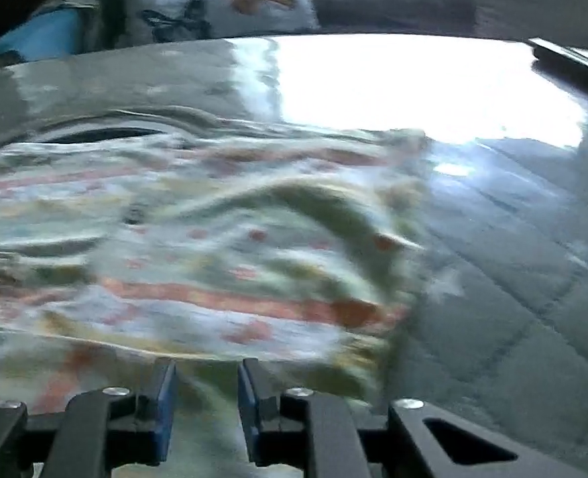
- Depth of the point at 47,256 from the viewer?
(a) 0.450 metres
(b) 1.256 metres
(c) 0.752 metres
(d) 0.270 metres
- d
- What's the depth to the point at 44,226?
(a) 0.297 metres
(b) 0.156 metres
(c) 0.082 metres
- a
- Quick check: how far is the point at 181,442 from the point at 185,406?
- 0.015 metres
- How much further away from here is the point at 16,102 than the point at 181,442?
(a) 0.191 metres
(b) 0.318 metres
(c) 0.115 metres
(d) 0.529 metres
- b
